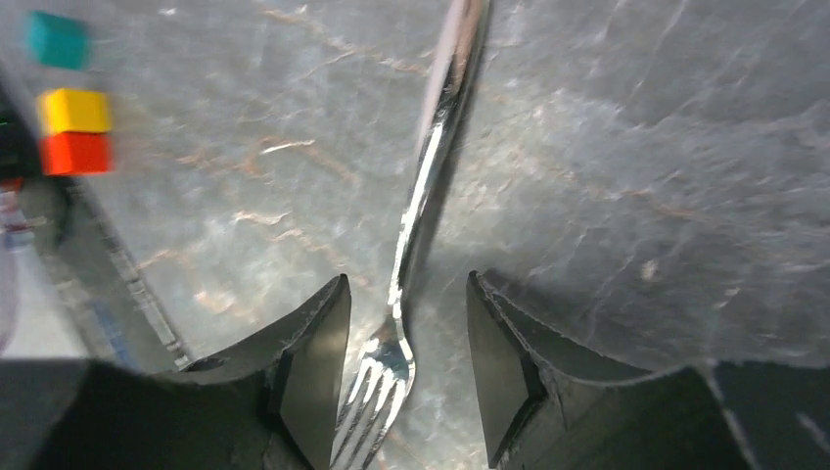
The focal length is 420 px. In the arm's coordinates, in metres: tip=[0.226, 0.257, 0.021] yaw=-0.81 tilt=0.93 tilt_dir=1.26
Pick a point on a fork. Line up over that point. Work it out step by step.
Fork: at (382, 386)
Going straight down, the gripper lands at: (430, 276)
Error right in the image: about -0.025 m
Error up in the image: about -0.051 m
Image right, in the arm's axes = (cos(yaw), sin(yaw)) = (cos(-0.81), sin(-0.81)) = (0.689, -0.724)
Image up, in the arm's axes = (-sin(yaw), cos(yaw)) = (0.724, 0.689)
Move = error right * image right + error up * image up = -0.025 * (0.689, -0.724) + (-0.051) * (0.724, 0.689) = (-0.054, -0.017) m
Target = tip + move = (0.226, 0.257) + (-0.054, -0.017) = (0.172, 0.240) m
Length of the move = sqrt((-0.054)^2 + (-0.017)^2) = 0.057 m
Lined up to begin with (within 0.02 m)? 0.057 >= 0.02, so no
